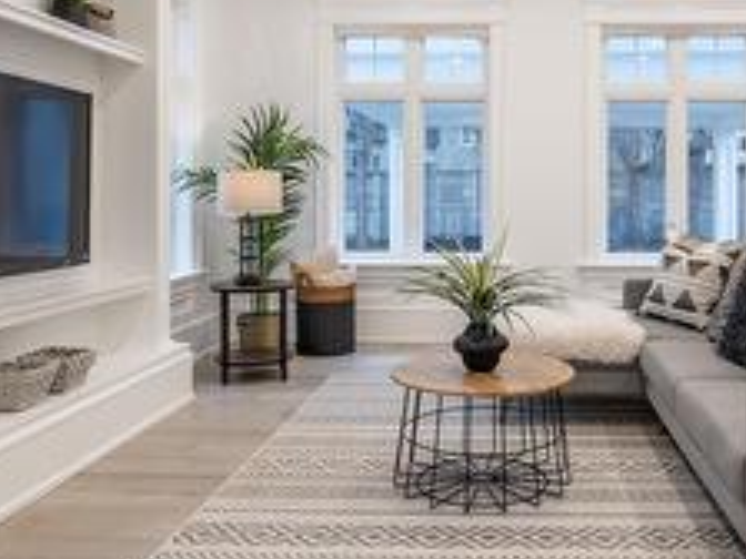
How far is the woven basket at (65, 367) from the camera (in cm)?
357.9
